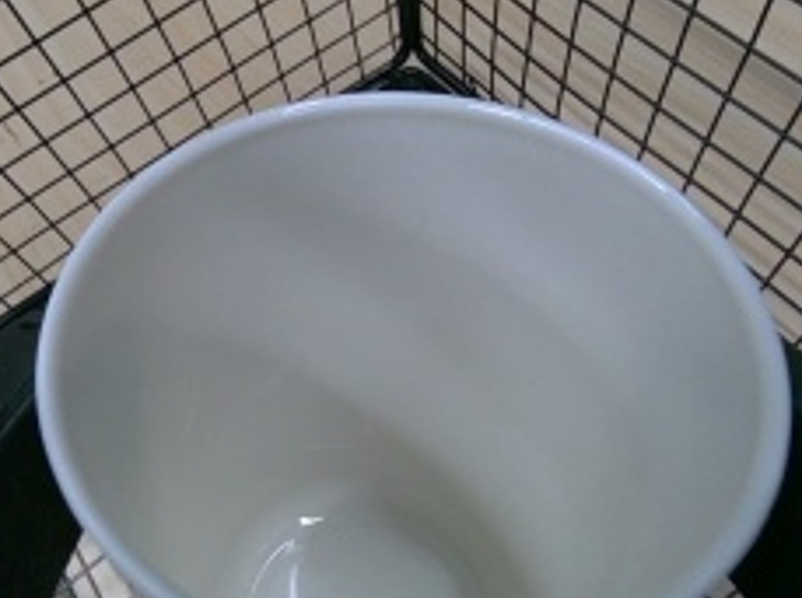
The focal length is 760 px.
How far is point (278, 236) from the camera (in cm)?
9.2
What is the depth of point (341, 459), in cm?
12.4
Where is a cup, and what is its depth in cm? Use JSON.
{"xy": [404, 396], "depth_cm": 11.4}
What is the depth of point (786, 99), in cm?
21.4
